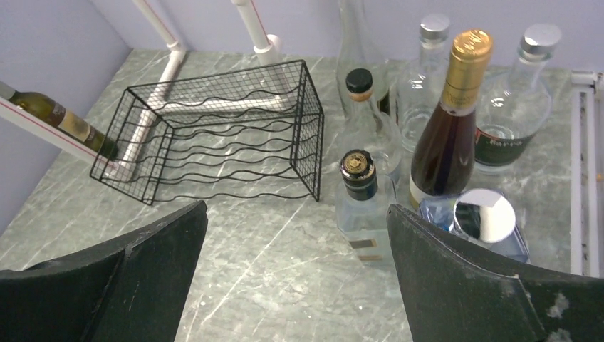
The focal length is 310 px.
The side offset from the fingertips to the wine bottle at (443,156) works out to 0.156 metres to the right.
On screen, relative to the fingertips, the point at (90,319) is lower.
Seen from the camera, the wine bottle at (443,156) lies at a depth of 0.341 metres.
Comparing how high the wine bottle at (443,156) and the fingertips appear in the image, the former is higher.
